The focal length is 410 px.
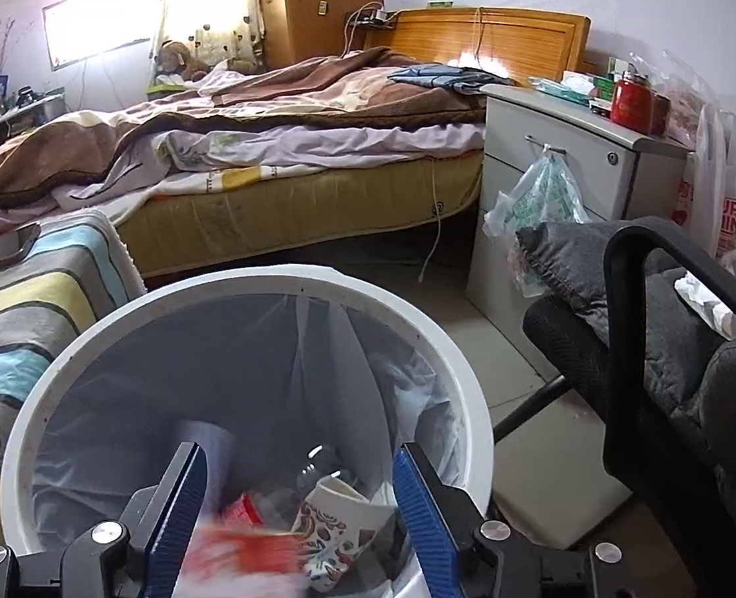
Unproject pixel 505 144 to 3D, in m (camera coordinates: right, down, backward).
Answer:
(0.300, -0.329, -0.789)

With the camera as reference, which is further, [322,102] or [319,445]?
[322,102]

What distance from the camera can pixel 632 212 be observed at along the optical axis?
0.589 metres

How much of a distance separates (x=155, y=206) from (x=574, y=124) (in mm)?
799

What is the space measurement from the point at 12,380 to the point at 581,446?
0.902m

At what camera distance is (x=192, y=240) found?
2.497 ft

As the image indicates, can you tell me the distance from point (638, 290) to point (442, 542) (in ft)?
0.934

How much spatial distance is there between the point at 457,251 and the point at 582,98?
536 mm

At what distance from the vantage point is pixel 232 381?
0.869 feet

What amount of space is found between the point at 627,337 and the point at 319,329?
238mm

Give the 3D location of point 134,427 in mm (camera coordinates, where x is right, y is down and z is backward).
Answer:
(-151, 82, -224)

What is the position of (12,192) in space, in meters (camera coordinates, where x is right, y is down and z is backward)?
(-0.779, -0.282, -0.639)

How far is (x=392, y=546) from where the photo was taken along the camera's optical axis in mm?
203

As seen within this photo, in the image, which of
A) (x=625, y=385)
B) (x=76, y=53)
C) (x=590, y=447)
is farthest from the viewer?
(x=76, y=53)

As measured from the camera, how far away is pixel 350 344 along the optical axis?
0.255 meters

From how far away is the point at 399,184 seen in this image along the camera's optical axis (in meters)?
0.870

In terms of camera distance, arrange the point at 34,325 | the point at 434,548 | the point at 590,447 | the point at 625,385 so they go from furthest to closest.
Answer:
the point at 590,447 → the point at 625,385 → the point at 34,325 → the point at 434,548

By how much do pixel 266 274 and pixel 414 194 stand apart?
695 millimetres

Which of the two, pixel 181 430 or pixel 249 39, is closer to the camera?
pixel 181 430

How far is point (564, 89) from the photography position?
0.743 meters

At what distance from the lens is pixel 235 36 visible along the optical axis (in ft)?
7.366

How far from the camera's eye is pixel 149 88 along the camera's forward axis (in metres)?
2.110

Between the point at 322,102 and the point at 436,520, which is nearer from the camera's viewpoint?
the point at 436,520
